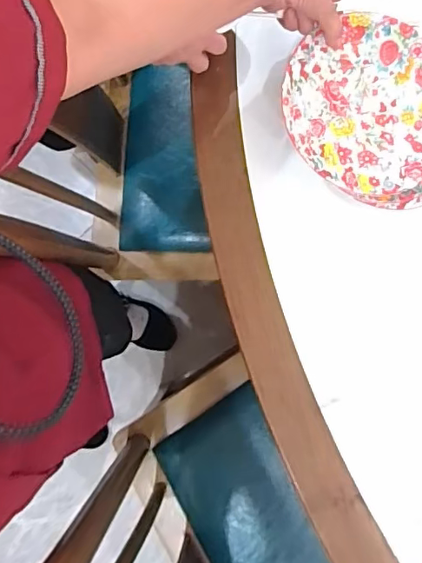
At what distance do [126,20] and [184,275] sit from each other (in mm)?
560

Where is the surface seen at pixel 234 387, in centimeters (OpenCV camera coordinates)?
(4.3, 15.1, 88.1)

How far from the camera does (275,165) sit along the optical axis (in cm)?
59.7

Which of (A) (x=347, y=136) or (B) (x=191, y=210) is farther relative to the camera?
(B) (x=191, y=210)

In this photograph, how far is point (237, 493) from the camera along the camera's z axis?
86.6 cm

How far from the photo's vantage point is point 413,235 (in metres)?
0.566

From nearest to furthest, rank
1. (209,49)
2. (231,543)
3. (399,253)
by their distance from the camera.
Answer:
(209,49) → (399,253) → (231,543)

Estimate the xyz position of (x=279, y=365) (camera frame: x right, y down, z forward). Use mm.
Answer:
(77, 80, 588)

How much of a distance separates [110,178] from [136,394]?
0.616m

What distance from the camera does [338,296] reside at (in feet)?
1.931

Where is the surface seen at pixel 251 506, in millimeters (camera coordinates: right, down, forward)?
(68, 309, 865)

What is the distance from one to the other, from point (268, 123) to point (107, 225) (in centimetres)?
39.9

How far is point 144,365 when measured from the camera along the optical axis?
4.450ft

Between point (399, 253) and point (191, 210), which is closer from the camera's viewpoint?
point (399, 253)

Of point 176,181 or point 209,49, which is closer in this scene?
point 209,49

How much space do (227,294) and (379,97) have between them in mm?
284

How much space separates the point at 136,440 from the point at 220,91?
1.791ft

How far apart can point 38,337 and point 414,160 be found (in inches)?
16.52

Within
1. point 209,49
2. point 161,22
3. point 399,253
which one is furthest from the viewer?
point 399,253

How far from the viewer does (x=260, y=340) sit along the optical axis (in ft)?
1.928

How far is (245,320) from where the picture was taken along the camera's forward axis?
1.934ft

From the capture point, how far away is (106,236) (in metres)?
0.901

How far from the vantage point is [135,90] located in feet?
2.899
